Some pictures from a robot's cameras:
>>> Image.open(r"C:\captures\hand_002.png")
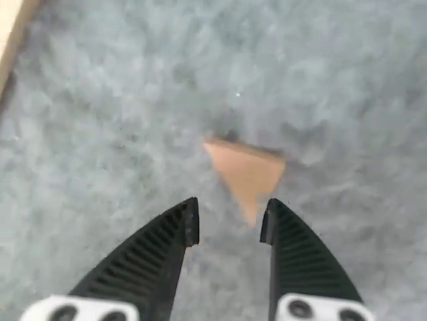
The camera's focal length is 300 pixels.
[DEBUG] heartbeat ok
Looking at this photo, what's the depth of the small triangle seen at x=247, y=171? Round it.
around 5 inches
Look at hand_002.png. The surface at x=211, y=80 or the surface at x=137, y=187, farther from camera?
the surface at x=137, y=187
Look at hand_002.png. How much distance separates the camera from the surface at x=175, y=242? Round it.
around 4 inches
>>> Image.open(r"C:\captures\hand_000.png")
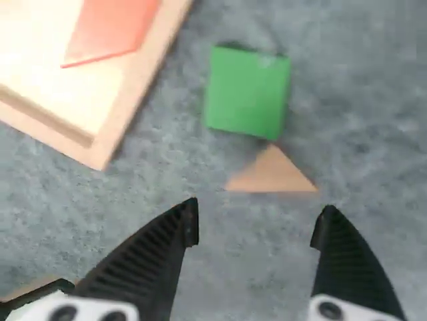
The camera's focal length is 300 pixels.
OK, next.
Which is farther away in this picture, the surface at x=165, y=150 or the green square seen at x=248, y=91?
the surface at x=165, y=150
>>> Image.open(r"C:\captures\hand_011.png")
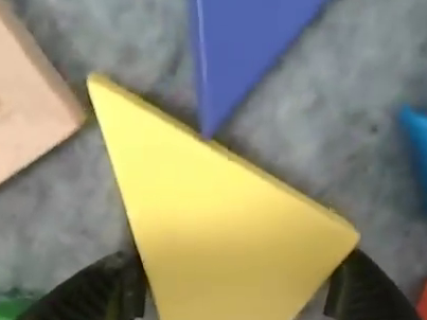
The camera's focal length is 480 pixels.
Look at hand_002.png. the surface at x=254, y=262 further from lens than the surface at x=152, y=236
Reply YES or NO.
YES
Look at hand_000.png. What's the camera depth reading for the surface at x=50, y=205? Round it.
around 7 inches
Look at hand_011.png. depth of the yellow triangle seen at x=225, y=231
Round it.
around 4 inches
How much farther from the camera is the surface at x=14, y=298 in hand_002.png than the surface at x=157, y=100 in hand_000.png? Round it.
1 inch
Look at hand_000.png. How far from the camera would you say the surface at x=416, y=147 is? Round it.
around 6 inches
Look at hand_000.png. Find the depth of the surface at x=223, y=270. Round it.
around 8 inches
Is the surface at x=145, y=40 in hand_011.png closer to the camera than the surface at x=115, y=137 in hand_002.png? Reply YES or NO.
YES
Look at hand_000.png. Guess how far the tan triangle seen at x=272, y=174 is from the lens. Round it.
around 6 inches
